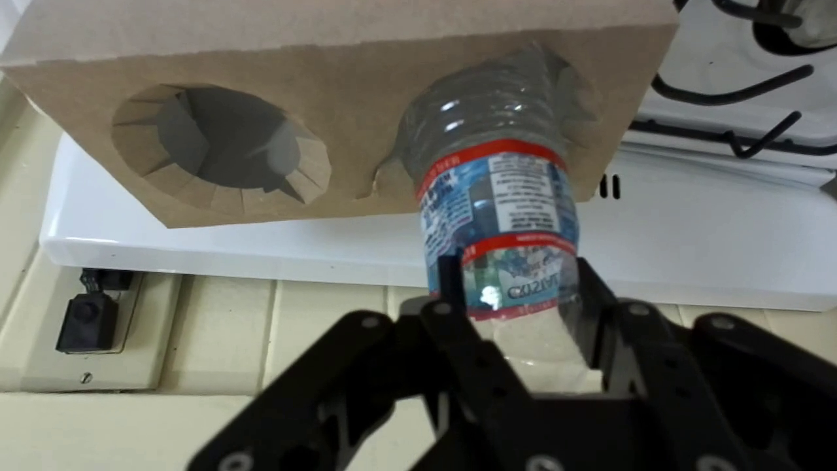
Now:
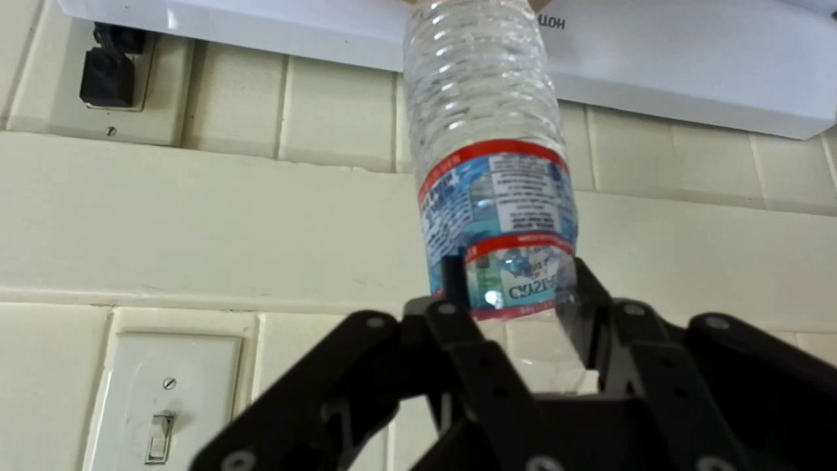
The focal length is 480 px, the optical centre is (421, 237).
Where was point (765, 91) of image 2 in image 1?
[770, 272]
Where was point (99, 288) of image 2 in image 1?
out of view
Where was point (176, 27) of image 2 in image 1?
[162, 266]
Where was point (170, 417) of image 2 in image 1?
out of view
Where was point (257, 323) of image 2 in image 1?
out of view
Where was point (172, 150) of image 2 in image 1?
[145, 398]
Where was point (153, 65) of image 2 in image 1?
[138, 299]
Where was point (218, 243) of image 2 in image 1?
out of view
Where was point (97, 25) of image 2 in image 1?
[84, 270]
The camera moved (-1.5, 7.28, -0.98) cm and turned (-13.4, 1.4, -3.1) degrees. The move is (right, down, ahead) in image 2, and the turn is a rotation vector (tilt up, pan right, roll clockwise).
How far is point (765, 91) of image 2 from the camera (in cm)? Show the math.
Same point in image 1: (770, 272)
Lens distortion: small
Corrected for the turn = (770, 272) rotated by (13.4, -1.4, 3.1) degrees = (755, 178)
Parallax in y = 178 - 91 = 87 px
Pixels from centre = 178 - 237 = -59 px
Depth = (focal length × move down - pixels from centre × move ahead) / parallax = (480 × 7.28 - (-59) × (-0.98)) / 87 = (3494.4 - 57.82) / 87 = 3436.58 / 87 = 39.5 cm
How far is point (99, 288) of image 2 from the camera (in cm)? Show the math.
Same point in image 1: out of view, so can't triangulate
Depth ≈ 27.7 cm
